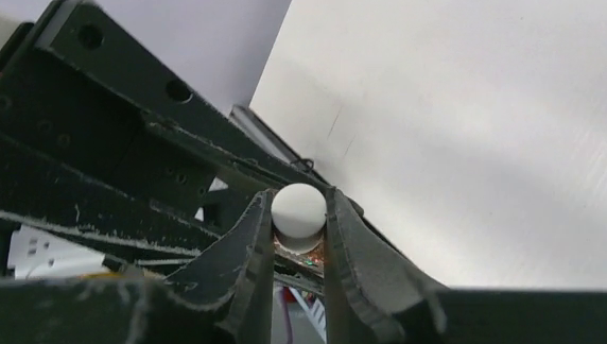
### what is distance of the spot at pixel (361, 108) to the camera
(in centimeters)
52.0 cm

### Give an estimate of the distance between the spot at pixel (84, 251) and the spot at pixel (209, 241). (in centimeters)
35.0 cm

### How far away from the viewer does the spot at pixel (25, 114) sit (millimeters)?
146 mm

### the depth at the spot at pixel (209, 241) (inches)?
6.2 in

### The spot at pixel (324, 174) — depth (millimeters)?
556 mm

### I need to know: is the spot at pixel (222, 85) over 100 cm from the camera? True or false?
false

